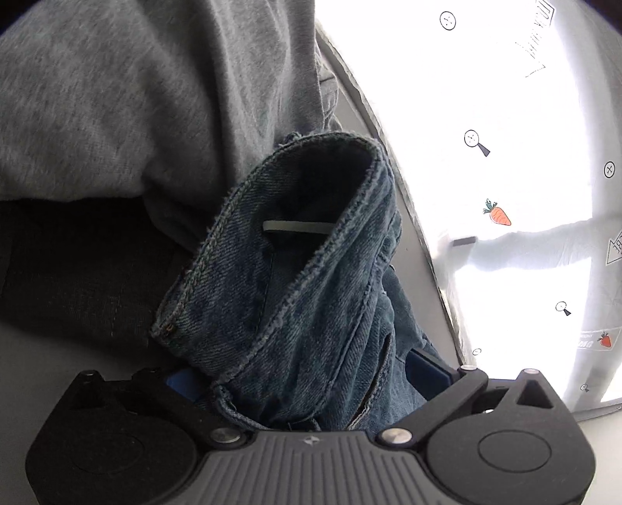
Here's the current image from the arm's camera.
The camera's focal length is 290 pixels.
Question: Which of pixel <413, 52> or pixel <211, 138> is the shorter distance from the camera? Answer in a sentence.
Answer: Comparing pixel <413, 52> and pixel <211, 138>, the smaller distance from the camera belongs to pixel <211, 138>.

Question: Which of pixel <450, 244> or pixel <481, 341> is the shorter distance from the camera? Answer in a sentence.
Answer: Comparing pixel <450, 244> and pixel <481, 341>, the smaller distance from the camera belongs to pixel <450, 244>.

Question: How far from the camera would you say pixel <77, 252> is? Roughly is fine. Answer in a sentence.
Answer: From the viewpoint of this photo, pixel <77, 252> is 9 cm away.

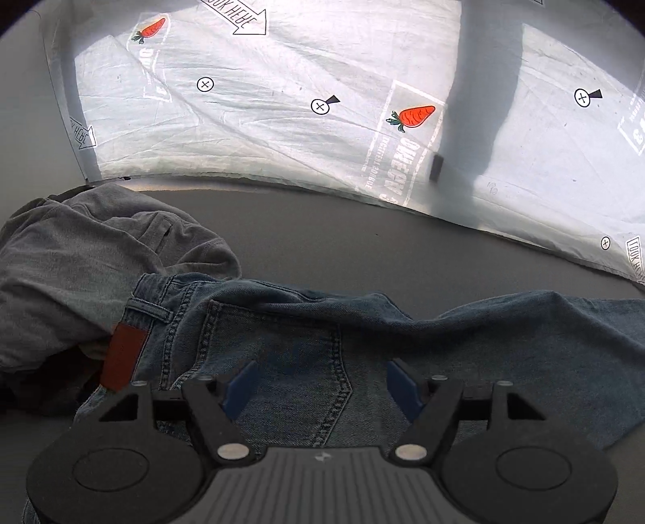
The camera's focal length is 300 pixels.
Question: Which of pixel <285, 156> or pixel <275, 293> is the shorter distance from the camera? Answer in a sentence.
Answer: Comparing pixel <285, 156> and pixel <275, 293>, the smaller distance from the camera belongs to pixel <275, 293>.

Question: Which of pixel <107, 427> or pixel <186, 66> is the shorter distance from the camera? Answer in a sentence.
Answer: Comparing pixel <107, 427> and pixel <186, 66>, the smaller distance from the camera belongs to pixel <107, 427>.

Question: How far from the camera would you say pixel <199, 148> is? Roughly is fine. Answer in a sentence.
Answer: From the viewpoint of this photo, pixel <199, 148> is 49 cm away.

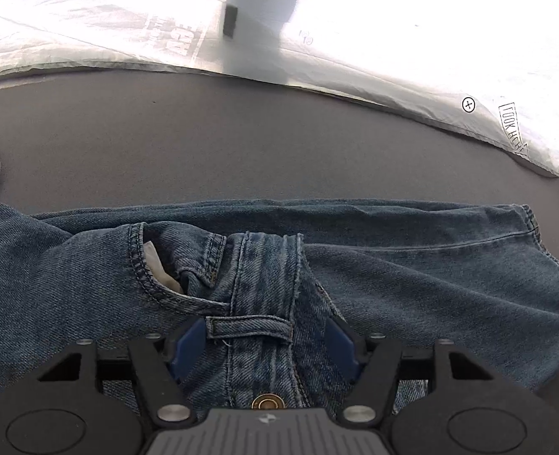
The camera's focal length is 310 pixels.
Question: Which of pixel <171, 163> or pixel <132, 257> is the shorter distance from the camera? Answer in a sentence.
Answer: Comparing pixel <171, 163> and pixel <132, 257>, the smaller distance from the camera belongs to pixel <132, 257>.

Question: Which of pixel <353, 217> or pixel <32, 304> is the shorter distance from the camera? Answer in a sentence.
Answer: Comparing pixel <353, 217> and pixel <32, 304>, the smaller distance from the camera belongs to pixel <32, 304>.

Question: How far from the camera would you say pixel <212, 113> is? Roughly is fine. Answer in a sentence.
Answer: From the viewpoint of this photo, pixel <212, 113> is 34 cm away.

